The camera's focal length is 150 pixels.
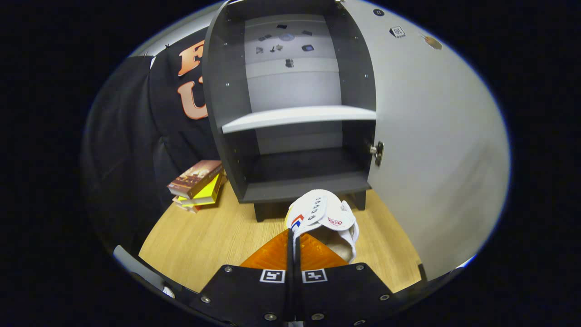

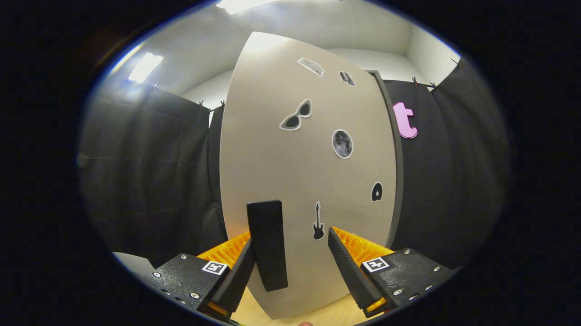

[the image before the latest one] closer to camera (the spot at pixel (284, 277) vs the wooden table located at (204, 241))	The spot at pixel (284, 277).
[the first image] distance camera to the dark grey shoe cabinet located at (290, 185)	15.0 inches.
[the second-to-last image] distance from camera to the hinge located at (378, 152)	11.5 inches.
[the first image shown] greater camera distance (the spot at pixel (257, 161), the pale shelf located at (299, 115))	The spot at pixel (257, 161).
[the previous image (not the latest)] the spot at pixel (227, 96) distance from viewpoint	11.0 inches.
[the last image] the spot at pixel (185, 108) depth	32.6 inches.
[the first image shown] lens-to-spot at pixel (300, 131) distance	21.4 inches.
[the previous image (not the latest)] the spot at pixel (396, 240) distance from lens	11.2 inches.
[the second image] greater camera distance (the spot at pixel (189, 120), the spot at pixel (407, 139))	The spot at pixel (189, 120).
